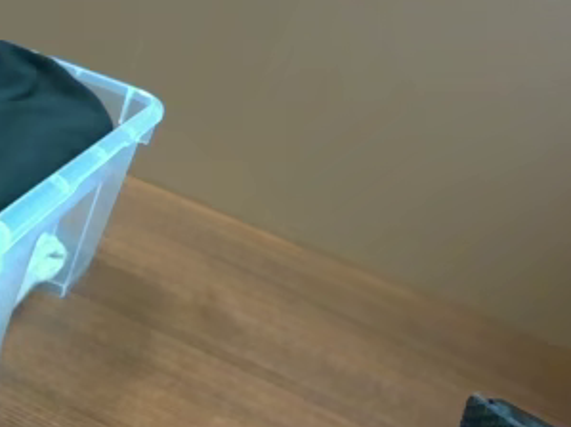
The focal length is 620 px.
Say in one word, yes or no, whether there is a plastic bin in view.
Yes
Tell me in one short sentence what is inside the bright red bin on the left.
The bin on the left is clear, not red, and it holds dark and whitish fabric-like items.
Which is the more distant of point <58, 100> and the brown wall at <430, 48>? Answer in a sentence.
Looking at point <58, 100> and the brown wall at <430, 48>, the one further back is the brown wall at <430, 48>.
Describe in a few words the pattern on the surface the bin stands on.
Brown wood grain
